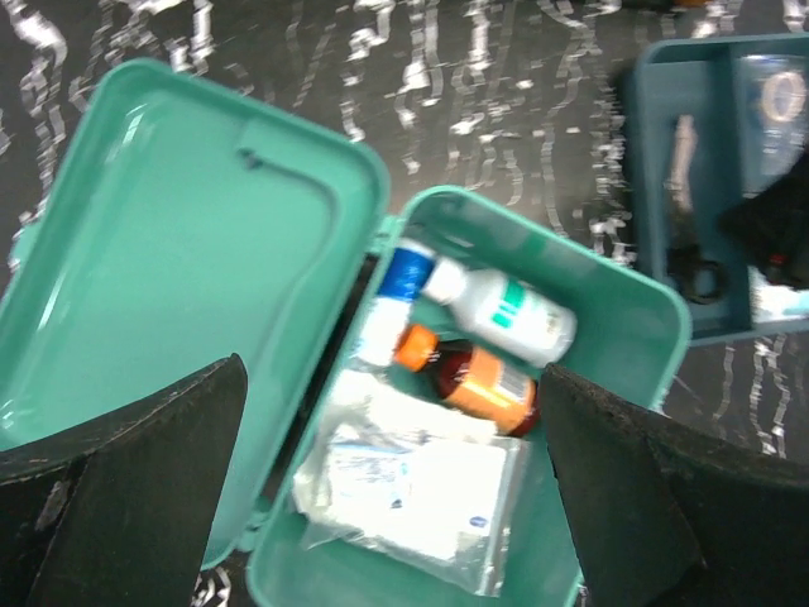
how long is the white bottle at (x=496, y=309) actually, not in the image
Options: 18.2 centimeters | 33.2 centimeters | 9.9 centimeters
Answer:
9.9 centimeters
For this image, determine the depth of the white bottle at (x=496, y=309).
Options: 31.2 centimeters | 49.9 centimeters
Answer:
31.2 centimeters
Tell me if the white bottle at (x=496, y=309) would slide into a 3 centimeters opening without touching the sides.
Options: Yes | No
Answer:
No
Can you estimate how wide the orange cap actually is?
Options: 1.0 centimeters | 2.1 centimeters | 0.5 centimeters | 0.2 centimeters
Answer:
2.1 centimeters
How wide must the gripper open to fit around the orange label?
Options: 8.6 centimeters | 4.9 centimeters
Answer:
4.9 centimeters
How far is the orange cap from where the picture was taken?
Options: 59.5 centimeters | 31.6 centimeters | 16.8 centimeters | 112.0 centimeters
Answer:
31.6 centimeters
